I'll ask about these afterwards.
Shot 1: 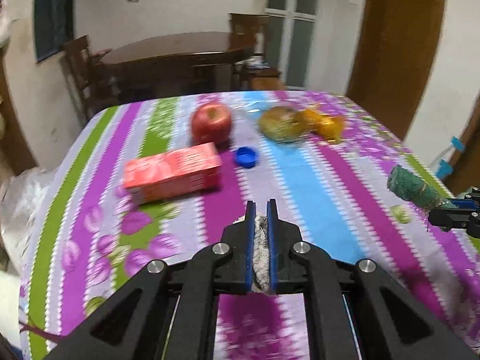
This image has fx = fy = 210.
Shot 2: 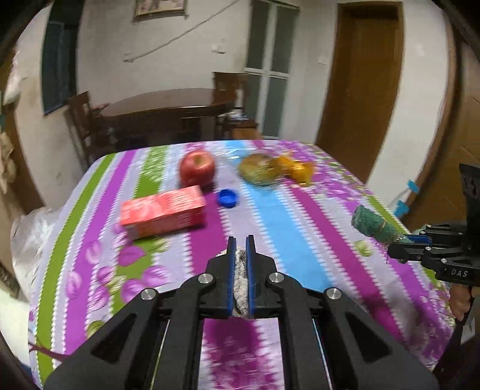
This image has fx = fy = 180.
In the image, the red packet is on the left.
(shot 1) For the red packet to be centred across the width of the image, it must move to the right.
